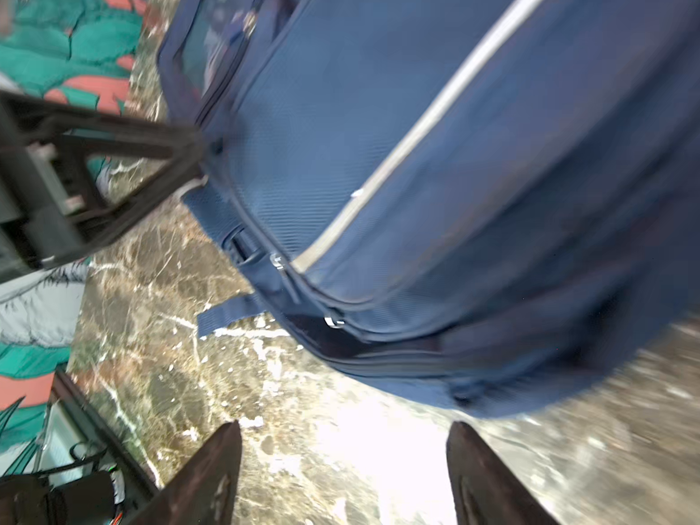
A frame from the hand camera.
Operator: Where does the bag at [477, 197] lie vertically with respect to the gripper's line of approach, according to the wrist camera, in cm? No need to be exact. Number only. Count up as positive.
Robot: 5
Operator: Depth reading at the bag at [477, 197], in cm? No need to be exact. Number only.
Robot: 14
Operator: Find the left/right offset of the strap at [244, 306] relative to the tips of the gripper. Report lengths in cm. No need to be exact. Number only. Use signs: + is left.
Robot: 10
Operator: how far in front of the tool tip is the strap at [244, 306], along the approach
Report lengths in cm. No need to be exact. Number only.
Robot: 21
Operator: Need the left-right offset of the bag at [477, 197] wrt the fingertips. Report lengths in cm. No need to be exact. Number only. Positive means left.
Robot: -6
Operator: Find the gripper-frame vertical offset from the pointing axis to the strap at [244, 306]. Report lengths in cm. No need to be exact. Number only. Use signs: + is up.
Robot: -9
